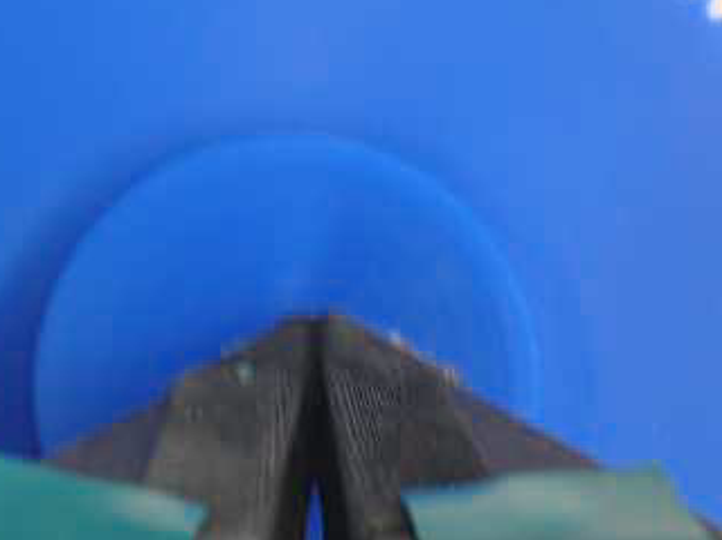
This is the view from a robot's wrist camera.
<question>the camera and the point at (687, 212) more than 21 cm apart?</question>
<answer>No.</answer>
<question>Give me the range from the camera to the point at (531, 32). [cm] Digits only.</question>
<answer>15.3</answer>
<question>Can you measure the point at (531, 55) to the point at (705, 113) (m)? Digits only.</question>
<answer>0.020</answer>
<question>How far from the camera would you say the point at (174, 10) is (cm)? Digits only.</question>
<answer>14.8</answer>
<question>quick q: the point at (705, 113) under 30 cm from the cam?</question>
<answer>Yes.</answer>
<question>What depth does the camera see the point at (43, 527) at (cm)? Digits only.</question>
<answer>8.3</answer>
